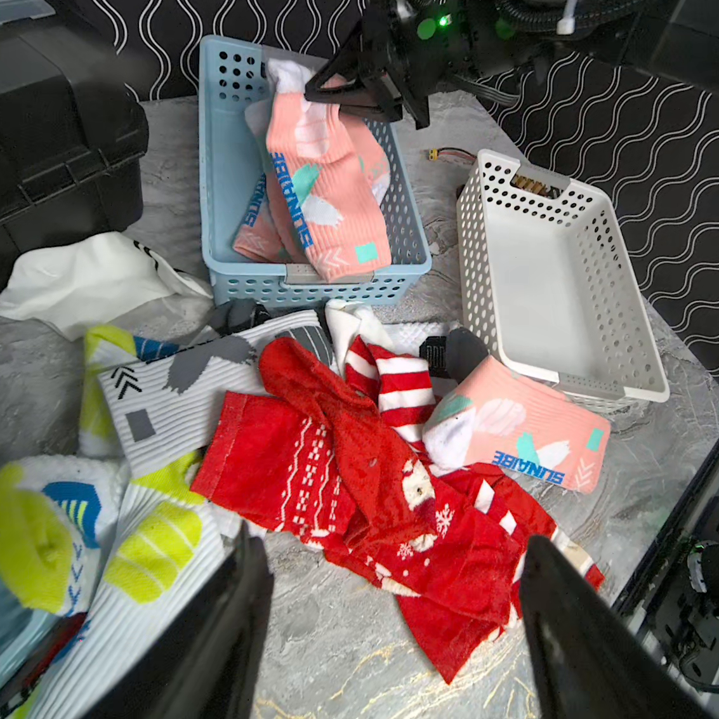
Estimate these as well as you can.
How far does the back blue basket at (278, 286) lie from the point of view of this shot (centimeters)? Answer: 39.4 cm from the camera.
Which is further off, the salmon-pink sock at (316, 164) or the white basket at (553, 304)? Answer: It would be the white basket.
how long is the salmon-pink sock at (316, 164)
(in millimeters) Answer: Looks like 215 mm.
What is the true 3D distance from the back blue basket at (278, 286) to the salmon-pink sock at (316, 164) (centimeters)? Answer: ~11.9 cm
